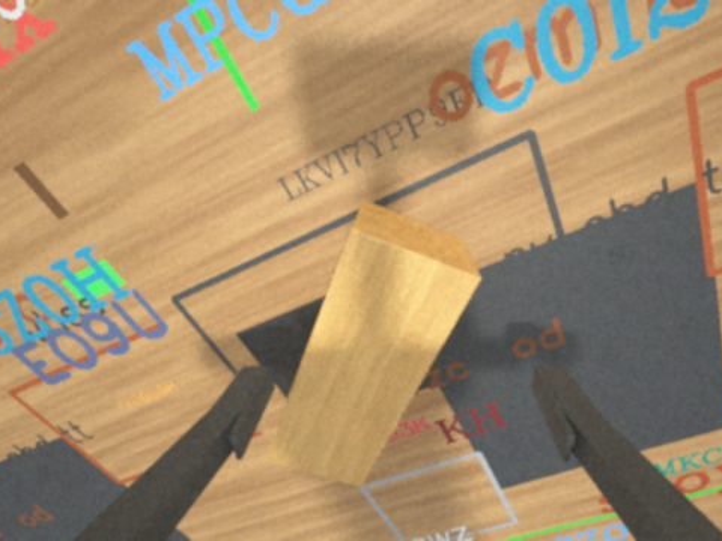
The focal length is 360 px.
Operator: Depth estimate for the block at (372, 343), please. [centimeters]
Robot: roughly 12.1cm
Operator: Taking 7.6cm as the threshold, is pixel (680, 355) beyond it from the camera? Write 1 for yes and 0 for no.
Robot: 1
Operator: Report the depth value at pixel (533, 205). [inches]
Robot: roughly 5.1in
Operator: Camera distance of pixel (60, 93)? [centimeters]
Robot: roughly 13.3cm
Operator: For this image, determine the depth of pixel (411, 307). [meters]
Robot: roughly 0.113m
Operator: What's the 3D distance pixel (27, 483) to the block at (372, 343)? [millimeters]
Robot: roughly 246mm
